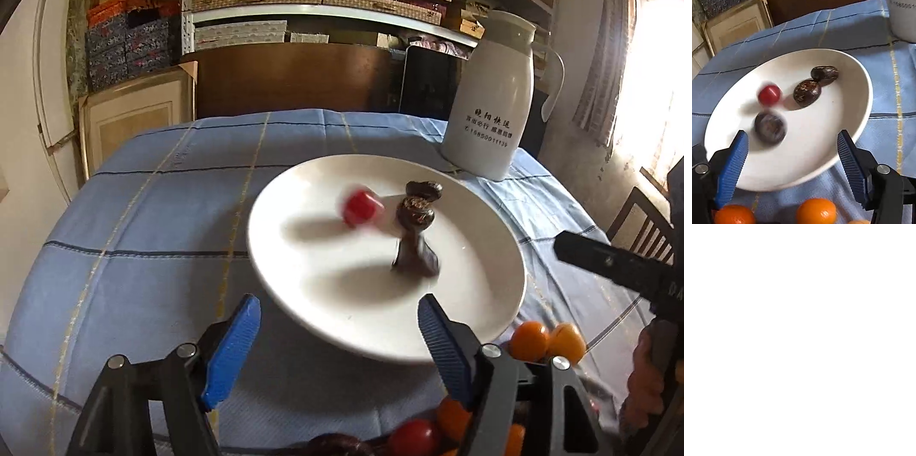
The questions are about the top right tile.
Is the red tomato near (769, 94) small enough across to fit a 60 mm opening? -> yes
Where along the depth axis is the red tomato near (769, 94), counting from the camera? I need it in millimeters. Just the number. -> 278
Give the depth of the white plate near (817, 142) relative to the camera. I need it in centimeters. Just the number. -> 21.2
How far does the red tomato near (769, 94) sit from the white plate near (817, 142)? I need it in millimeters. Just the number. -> 108
